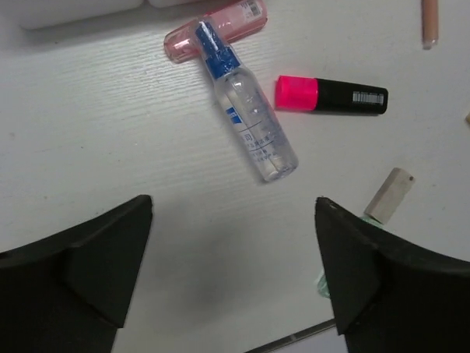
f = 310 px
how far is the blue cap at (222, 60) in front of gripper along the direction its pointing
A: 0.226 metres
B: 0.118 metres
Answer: B
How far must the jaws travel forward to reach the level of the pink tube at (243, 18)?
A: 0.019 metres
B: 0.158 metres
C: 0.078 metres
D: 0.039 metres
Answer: B
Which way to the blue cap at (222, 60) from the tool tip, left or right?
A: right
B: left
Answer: B
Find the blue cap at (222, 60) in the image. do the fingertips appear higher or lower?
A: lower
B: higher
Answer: A
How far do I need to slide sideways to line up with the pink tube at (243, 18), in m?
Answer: Right 0.004 metres
